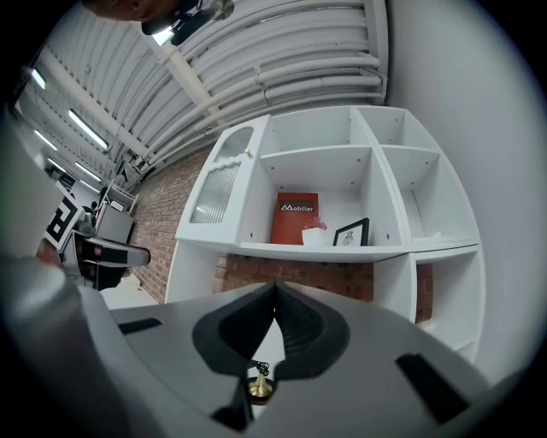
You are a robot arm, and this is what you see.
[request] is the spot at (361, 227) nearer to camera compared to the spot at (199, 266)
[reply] yes
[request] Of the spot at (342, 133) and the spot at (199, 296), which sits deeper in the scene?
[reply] the spot at (342, 133)
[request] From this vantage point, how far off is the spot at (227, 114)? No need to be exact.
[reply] ~43 inches
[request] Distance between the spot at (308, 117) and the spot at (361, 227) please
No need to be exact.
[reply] ~22 inches
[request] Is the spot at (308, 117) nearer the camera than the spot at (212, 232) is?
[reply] no
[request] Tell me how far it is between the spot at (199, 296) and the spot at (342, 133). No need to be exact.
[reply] ~42 inches
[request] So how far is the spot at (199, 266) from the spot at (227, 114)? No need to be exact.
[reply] ~57 inches
